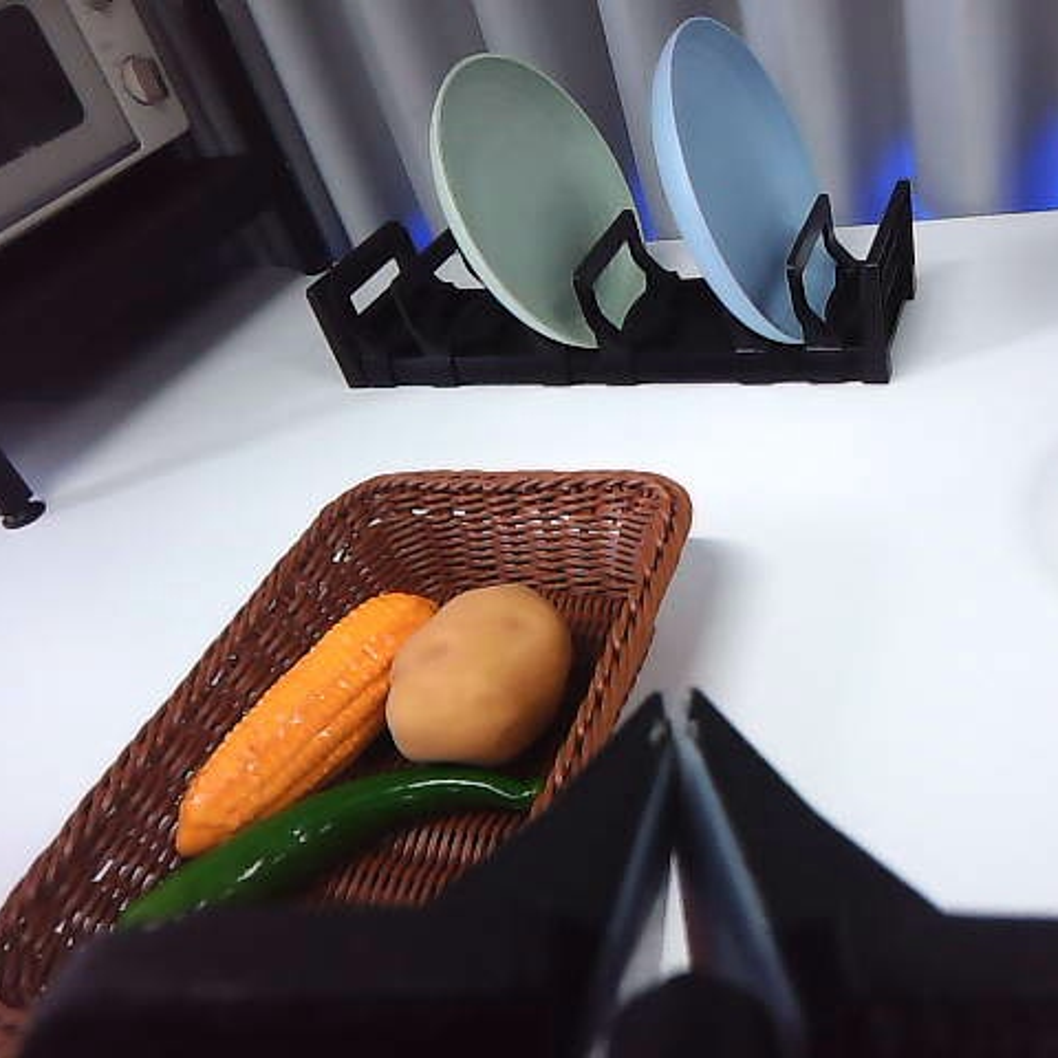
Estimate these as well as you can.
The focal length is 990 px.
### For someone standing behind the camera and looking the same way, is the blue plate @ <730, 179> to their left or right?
Right.

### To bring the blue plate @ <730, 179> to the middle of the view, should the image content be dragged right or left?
Left.

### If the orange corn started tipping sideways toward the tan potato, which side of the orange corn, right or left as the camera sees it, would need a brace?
Right.

